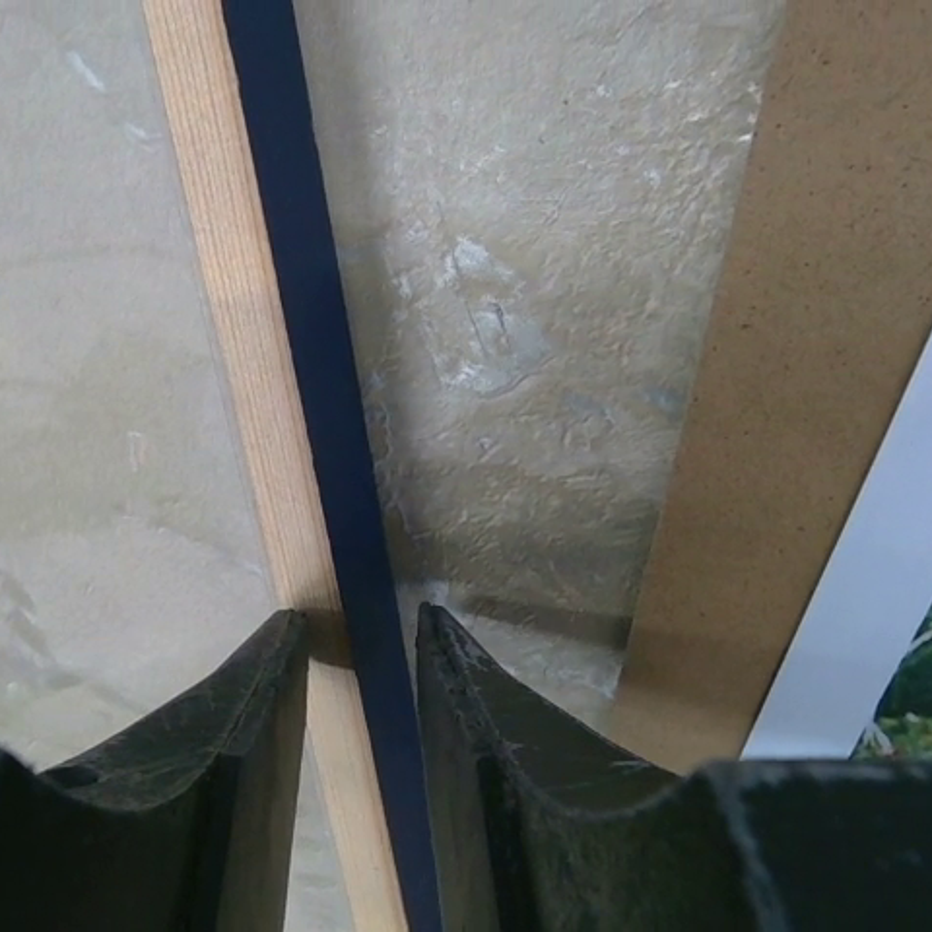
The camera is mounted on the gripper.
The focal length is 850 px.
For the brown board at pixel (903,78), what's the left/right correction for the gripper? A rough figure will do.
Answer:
6 cm right, roughly.
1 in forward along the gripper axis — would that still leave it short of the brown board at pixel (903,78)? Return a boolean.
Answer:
False
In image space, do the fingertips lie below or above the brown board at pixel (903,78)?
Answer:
The fingertips appear below the brown board at pixel (903,78) in the image.
